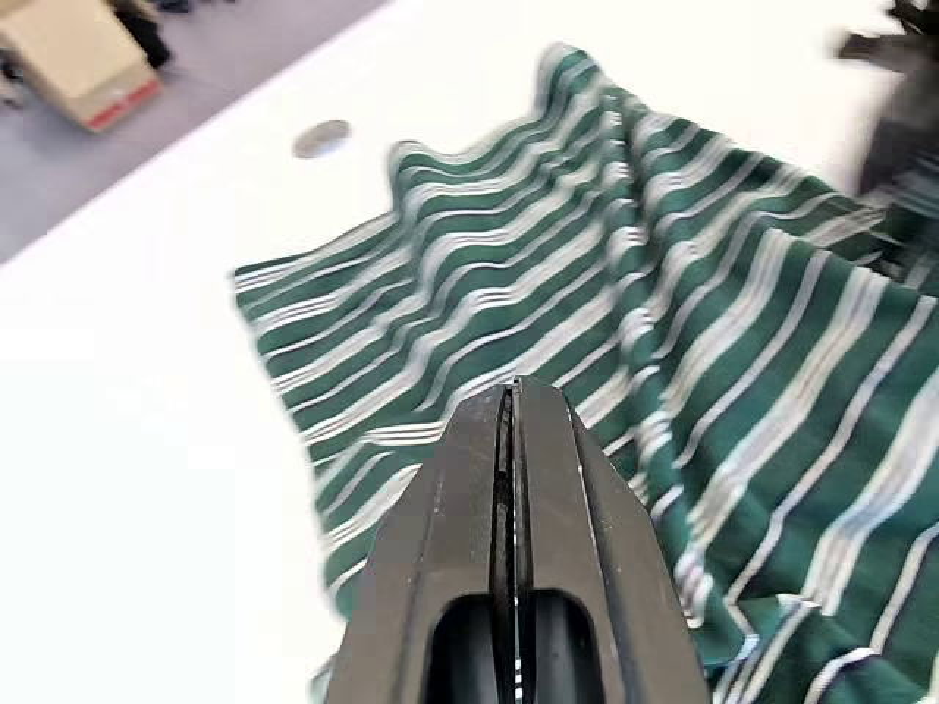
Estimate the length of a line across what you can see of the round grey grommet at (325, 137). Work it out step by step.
Physical span ≈ 5.7 cm
Edge pixels: (291, 151), (351, 127)
Span in pixels = √((351 - 291)² + (151 - 127)²) = 65 px
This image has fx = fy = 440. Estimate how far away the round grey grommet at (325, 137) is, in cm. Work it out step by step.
Depth = focal length × physical span / span in pixels = 440 × 5.7 / 65 = 38.6 cm
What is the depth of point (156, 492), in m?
0.24
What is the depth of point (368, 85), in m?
0.43
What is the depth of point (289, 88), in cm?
46.3
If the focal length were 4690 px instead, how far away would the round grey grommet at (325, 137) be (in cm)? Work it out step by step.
Depth = focal length × physical span / span in pixels = 4690 × 5.7 / 65 = 411.3 cm
